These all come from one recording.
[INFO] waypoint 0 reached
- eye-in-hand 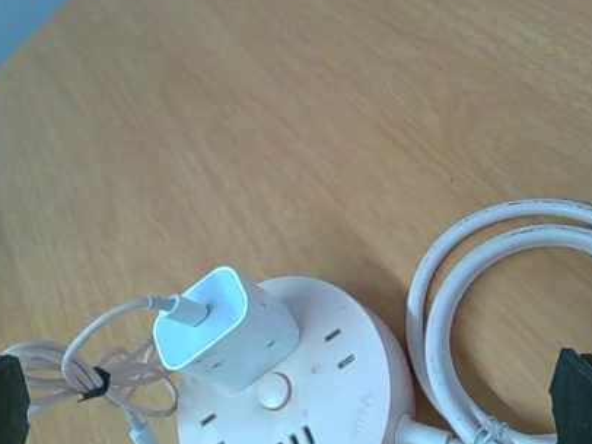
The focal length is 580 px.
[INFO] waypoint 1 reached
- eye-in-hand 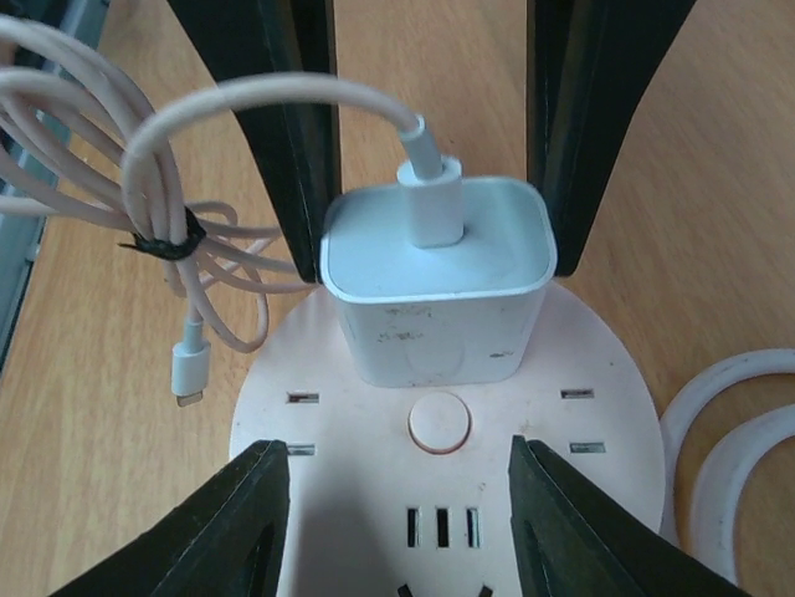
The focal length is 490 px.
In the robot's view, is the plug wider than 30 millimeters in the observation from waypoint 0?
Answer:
yes
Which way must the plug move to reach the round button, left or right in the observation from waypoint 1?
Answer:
right
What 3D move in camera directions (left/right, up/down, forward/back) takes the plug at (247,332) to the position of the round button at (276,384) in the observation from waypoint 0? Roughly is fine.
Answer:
right 11 millimeters, down 27 millimeters and forward 20 millimeters
